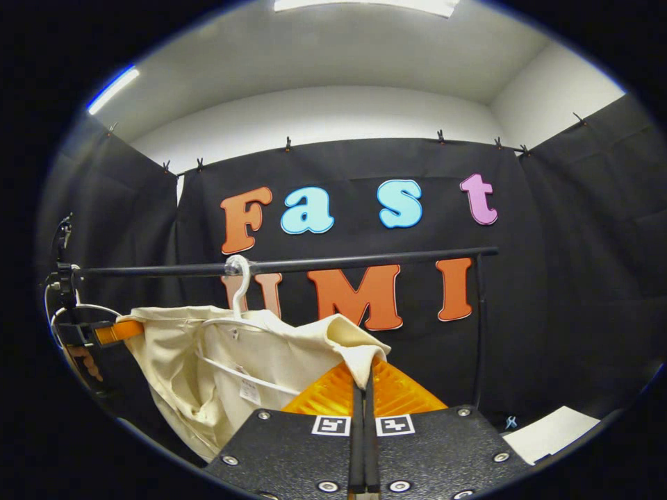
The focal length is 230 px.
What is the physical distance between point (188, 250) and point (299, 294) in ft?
2.19

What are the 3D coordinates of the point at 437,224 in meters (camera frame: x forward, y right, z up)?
(0.837, 0.424, 0.121)

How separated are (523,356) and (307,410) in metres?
1.19

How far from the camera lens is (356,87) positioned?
1.35 metres

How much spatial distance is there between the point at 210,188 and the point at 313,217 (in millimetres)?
639

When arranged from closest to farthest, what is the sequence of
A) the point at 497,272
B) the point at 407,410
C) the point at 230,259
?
1. the point at 407,410
2. the point at 230,259
3. the point at 497,272

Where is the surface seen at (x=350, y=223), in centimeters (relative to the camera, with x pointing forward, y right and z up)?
(91.3, 6.9, 12.6)

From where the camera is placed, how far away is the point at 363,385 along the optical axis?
9.6 cm

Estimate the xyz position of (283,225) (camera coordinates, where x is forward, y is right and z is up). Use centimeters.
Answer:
(95.1, -22.2, 12.2)

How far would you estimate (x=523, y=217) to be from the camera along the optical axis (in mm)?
780

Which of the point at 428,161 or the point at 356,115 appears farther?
the point at 356,115

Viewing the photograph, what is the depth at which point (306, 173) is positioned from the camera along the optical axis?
1009 millimetres

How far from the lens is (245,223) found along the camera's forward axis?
967 millimetres

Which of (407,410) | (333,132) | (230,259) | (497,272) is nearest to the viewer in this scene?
(407,410)

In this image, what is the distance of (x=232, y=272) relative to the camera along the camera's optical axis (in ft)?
0.91

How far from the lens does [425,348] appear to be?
0.75m

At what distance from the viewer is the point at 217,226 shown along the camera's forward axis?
39.18 inches

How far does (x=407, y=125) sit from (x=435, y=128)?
0.699 ft

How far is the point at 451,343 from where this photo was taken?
73.8cm

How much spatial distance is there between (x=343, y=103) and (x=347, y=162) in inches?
29.01

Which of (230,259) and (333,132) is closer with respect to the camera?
(230,259)

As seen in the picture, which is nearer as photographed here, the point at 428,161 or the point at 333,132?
the point at 428,161

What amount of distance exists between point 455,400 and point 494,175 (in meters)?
1.29
